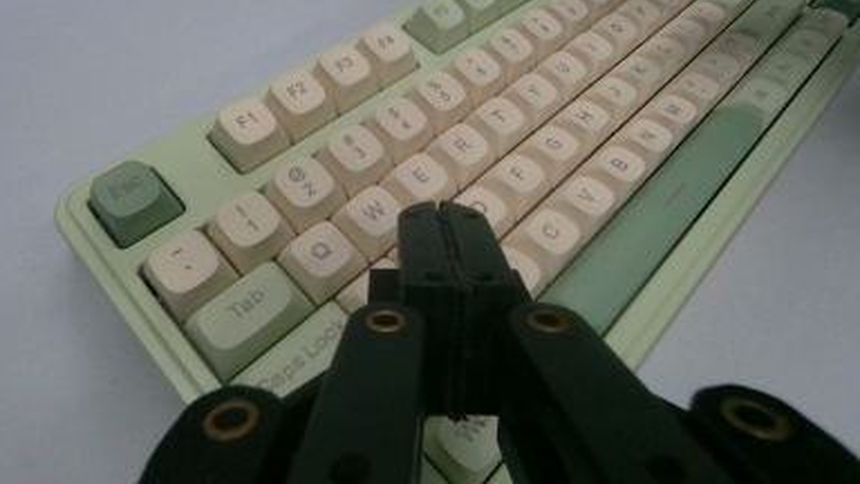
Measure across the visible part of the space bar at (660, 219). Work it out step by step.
Actual size ≈ 1.7 cm
Edges: (634, 194), (678, 236)
Apparent size = √((678 - 634)² + (236 - 194)²) = 61 px
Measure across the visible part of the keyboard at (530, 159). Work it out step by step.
Actual size ≈ 24.8 cm
Edges: (62, 201), (802, 135)
Apparent size = √((802 - 62)² + (201 - 135)²) = 743 px
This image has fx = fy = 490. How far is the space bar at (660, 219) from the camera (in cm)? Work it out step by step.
Depth = focal length × actual size / apparent size = 490 × 1.7 / 61 = 13.7 cm
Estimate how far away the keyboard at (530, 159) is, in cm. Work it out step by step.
Depth = focal length × actual size / apparent size = 490 × 24.8 / 743 = 16.4 cm
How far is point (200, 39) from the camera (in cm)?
21.7
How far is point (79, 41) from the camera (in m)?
0.21
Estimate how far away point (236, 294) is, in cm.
11.7
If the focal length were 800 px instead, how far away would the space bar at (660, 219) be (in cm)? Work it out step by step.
Depth = focal length × actual size / apparent size = 800 × 1.7 / 61 = 22.3 cm
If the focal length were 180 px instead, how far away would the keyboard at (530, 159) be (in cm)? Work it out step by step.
Depth = focal length × actual size / apparent size = 180 × 24.8 / 743 = 6.0 cm
